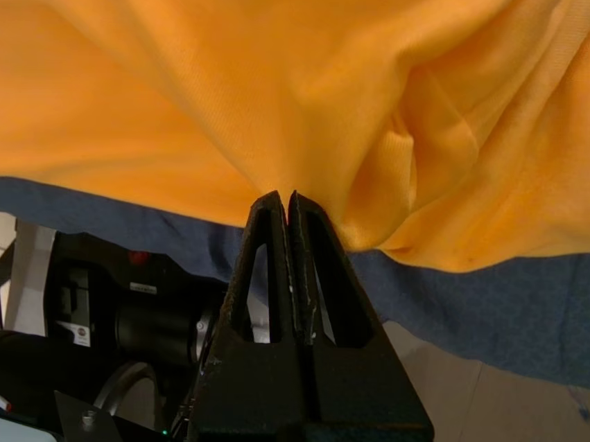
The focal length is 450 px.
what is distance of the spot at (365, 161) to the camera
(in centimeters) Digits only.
12.6
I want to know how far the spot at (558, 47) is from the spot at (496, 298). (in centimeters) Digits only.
9.8
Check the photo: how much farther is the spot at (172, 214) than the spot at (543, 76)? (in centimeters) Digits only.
8.7
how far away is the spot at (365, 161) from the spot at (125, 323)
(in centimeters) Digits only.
60.4
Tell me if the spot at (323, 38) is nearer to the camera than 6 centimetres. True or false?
False
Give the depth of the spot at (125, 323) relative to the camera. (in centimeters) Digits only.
63.9
